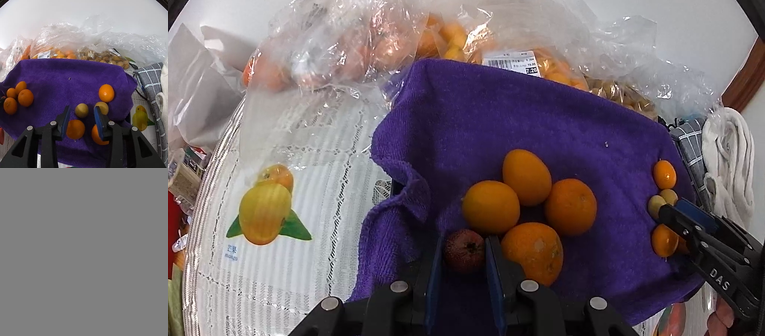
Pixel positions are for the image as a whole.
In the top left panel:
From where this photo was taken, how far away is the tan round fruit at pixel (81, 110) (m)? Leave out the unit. 0.130
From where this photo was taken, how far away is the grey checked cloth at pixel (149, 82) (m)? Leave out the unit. 0.147
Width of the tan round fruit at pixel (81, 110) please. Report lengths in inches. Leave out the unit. 0.9
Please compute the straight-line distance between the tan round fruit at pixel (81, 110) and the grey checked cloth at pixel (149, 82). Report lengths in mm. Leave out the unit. 177
